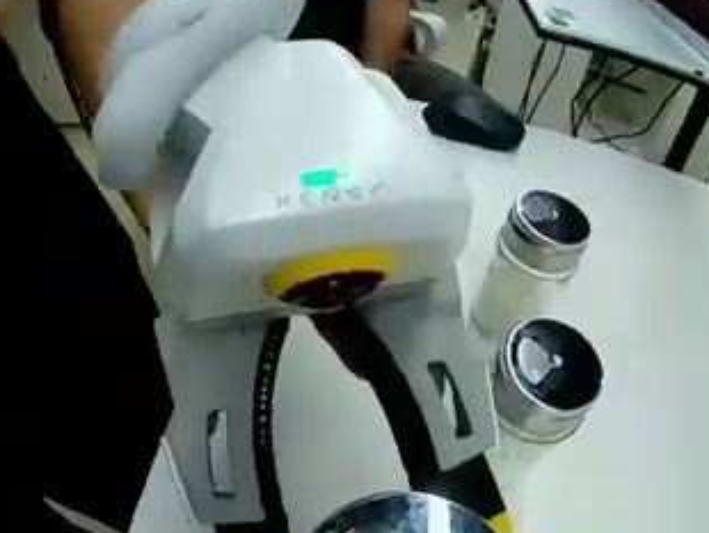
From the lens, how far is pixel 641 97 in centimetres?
188.4

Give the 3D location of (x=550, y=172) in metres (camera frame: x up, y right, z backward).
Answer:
(0.093, 0.181, -0.424)

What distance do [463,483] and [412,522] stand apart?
40 mm

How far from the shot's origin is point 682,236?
14.93 inches

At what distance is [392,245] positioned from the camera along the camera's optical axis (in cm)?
8.6

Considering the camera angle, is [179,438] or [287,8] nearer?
[287,8]

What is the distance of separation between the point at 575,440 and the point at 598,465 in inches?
0.80

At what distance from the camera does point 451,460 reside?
138mm

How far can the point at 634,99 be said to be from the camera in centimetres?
192.0

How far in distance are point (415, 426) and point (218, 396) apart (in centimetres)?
6.1

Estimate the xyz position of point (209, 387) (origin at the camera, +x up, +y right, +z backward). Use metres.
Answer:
(-0.034, -0.042, -0.131)

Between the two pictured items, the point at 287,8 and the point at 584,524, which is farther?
the point at 584,524

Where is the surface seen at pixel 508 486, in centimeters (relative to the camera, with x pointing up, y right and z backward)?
(-11.2, 7.9, -22.0)

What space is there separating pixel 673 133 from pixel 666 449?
6.210 ft

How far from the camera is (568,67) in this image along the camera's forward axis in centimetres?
170.3

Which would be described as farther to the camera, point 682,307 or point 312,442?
point 682,307

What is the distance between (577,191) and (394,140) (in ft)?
1.25

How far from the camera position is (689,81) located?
423 millimetres

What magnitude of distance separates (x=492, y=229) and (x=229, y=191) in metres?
0.31

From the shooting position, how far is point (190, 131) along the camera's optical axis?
90 mm

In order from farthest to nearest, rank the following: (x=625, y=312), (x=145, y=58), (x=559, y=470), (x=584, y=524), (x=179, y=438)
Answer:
(x=625, y=312) → (x=559, y=470) → (x=584, y=524) → (x=179, y=438) → (x=145, y=58)

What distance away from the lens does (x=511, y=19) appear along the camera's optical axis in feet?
5.78

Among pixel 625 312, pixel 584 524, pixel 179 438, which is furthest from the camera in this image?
pixel 625 312
